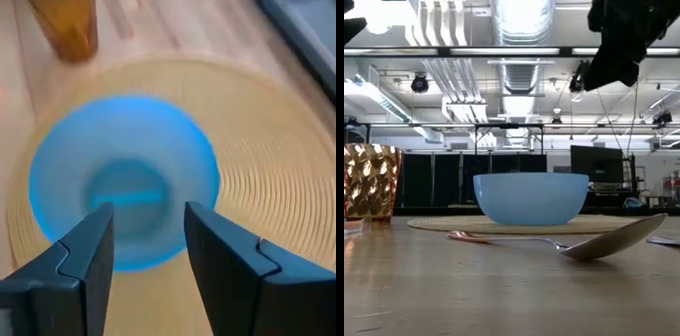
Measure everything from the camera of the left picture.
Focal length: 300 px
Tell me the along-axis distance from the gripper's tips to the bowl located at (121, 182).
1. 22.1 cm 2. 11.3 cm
1
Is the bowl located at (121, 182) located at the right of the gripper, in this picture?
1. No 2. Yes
1
